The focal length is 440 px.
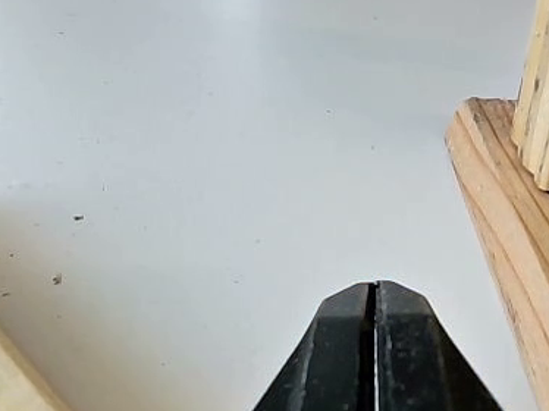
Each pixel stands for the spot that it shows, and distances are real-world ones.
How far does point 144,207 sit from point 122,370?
6.5cm

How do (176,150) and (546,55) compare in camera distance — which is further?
(176,150)

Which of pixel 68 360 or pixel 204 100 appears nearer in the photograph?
pixel 68 360

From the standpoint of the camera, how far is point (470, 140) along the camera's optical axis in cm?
18.6

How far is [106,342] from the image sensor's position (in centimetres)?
13.4

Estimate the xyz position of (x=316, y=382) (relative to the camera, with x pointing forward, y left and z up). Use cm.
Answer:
(6.4, -0.6, -2.6)

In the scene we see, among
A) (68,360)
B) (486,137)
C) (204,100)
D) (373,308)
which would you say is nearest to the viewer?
(373,308)

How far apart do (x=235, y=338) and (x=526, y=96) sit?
133 mm

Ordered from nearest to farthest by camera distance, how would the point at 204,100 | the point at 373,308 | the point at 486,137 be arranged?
the point at 373,308 < the point at 486,137 < the point at 204,100

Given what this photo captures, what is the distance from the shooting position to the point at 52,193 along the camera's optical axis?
0.588 ft

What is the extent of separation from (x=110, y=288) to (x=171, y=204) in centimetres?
4.0

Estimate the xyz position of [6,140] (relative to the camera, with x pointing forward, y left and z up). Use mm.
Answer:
(201, 101, 23)

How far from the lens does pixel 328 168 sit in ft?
0.640

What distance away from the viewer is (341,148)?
206mm

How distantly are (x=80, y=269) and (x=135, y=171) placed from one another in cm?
4.9

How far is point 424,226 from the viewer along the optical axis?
0.171m

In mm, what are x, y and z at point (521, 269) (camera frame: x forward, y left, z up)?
(135, -82, -20)

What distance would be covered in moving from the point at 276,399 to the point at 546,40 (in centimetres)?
13.9

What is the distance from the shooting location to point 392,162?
200 millimetres

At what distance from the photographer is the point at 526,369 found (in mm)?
122

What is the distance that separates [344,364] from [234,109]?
6.86 inches

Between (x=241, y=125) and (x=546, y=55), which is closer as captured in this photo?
(x=546, y=55)

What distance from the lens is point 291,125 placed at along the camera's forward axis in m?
0.217
